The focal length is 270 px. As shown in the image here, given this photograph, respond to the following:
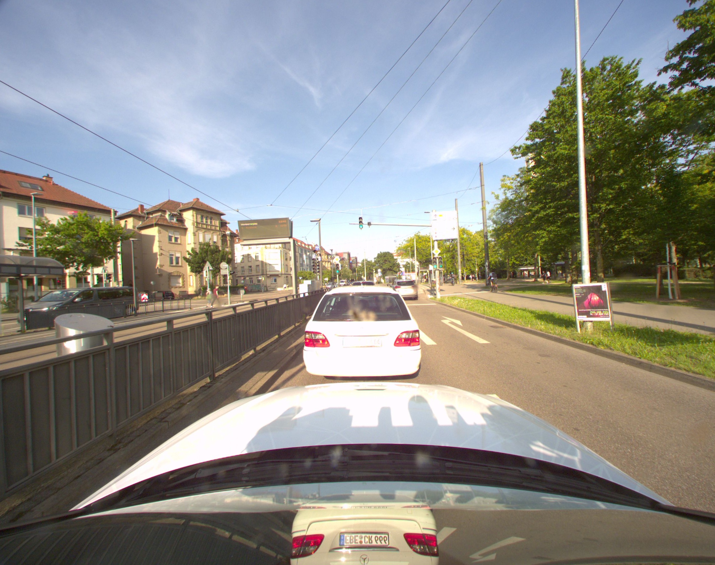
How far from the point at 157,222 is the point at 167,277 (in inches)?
348

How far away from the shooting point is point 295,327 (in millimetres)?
7847

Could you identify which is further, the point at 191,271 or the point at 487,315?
the point at 191,271

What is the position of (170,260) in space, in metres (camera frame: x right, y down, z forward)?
(-36.11, -3.70, 50.33)

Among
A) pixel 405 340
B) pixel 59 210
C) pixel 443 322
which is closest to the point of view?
pixel 405 340

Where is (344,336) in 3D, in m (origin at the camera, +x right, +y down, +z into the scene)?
(-0.25, 0.76, 3.69)

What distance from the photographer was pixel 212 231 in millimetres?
50579

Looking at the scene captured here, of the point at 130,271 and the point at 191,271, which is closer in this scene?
the point at 191,271

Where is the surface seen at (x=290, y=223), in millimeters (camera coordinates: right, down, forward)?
(-2380, -1885, 8889)

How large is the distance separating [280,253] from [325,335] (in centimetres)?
7690

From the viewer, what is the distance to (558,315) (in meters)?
8.67

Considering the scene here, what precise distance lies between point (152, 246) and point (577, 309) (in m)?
55.5

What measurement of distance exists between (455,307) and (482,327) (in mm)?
5428

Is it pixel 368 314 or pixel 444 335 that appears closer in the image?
pixel 368 314

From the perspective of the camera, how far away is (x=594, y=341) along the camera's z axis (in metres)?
5.61

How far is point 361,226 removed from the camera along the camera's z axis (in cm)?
1904

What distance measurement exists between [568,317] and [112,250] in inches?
1664

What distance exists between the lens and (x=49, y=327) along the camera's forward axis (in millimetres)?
11703

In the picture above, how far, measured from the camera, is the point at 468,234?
4910 cm

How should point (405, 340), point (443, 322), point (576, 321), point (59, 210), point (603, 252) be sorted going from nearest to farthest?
point (405, 340), point (576, 321), point (443, 322), point (603, 252), point (59, 210)

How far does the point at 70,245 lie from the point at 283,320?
1291 inches

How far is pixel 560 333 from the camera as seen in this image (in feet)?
21.8

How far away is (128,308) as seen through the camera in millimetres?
15674
